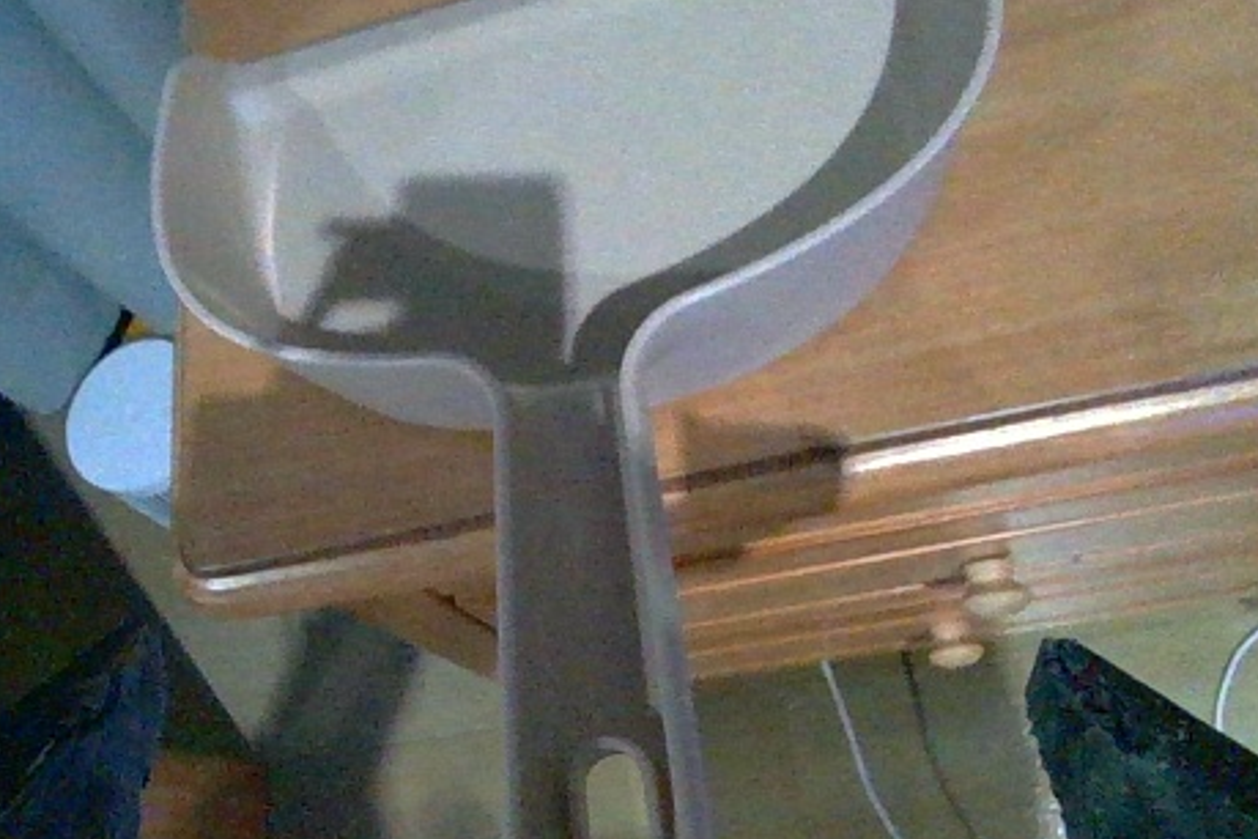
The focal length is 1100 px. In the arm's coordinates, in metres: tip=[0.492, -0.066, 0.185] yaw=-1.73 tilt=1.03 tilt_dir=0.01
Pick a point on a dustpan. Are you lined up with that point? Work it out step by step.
Dustpan: at (579, 122)
Going straight down, the gripper lands at: (670, 802)
Offset right in the picture ≈ -0.021 m
Offset up in the picture ≈ 0.201 m
Picture right, in the arm's axes = (cos(yaw), sin(yaw)) = (cos(-1.73), sin(-1.73)) = (-0.159, -0.987)
Picture up, in the arm's axes = (-sin(yaw), cos(yaw)) = (0.987, -0.159)
Move = offset right × picture right + offset up × picture up = -0.021 × (-0.159, -0.987) + 0.201 × (0.987, -0.159) = (0.202, -0.011) m
Goal = tip + move = (0.492, -0.066) + (0.202, -0.011) = (0.694, -0.077) m
Length of the move = √(0.202² + (-0.011)²) = 0.202 m
Lined up (within 0.02 m)? 0.202 ≥ 0.02, so no
